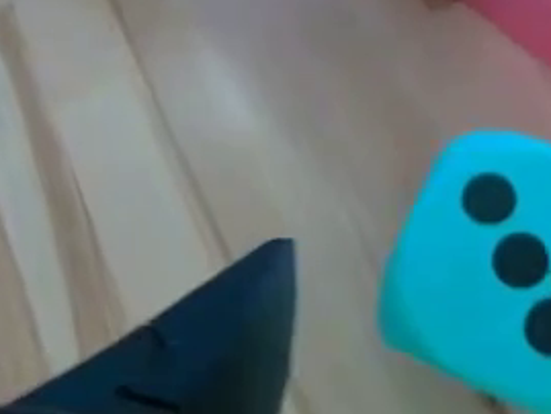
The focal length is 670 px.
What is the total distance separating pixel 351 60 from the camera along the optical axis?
0.324 metres

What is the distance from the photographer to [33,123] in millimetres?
379

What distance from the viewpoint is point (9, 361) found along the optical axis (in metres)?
0.344

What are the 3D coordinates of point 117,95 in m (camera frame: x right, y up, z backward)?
(-0.082, 0.060, -0.366)

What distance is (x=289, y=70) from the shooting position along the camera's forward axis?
1.097 ft

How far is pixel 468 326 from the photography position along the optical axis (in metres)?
0.196

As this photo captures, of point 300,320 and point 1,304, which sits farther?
point 1,304

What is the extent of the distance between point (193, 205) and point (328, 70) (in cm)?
9.3

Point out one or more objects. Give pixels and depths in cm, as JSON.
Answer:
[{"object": "teal die", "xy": [531, 275], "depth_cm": 19.4}]

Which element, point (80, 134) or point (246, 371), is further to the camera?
point (80, 134)

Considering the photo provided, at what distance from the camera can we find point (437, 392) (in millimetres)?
270

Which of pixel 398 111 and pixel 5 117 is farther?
pixel 5 117

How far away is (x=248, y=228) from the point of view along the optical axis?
31.9 cm

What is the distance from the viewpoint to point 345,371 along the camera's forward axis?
28.6cm

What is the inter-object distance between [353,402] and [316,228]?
77 millimetres

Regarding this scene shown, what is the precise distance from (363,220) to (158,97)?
131 millimetres

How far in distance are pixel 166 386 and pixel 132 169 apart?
29.4cm

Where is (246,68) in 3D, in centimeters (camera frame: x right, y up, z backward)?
(-1.4, 7.1, -34.3)
